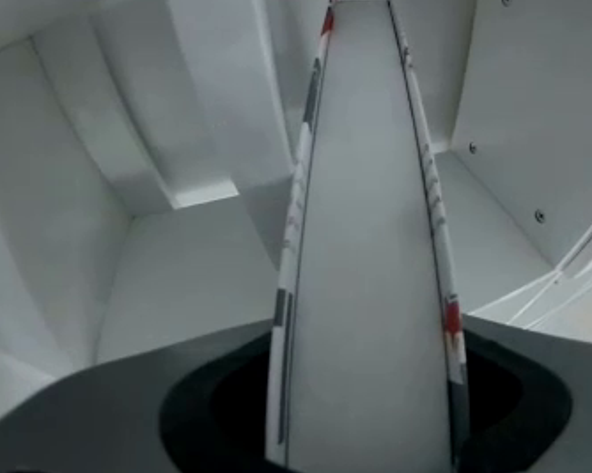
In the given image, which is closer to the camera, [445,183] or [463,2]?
[463,2]

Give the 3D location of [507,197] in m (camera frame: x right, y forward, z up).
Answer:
(0.252, 0.255, 0.039)

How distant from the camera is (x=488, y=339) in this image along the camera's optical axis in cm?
7.2

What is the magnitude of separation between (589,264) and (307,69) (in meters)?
0.381

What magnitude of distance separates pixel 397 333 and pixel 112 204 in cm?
41.0

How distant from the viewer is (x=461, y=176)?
1.037 feet

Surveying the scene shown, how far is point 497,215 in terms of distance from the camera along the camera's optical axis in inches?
10.53

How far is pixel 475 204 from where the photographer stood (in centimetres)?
28.5

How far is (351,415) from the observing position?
7.1cm

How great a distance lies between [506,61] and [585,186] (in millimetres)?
157

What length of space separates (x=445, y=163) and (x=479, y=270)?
17.7 cm

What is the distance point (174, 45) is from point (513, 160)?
15.43 inches

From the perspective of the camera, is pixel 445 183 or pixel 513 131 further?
pixel 445 183

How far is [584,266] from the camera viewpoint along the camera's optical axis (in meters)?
0.180

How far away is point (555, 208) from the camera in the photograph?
0.186 metres

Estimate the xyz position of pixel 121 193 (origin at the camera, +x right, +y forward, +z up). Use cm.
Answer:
(-25.1, 36.3, 5.1)

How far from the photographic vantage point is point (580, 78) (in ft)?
0.366

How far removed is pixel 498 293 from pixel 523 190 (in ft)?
0.394

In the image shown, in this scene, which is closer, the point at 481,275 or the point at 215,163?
the point at 481,275

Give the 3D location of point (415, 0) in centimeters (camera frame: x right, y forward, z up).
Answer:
(11.9, 19.9, 25.4)

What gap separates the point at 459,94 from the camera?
0.944ft
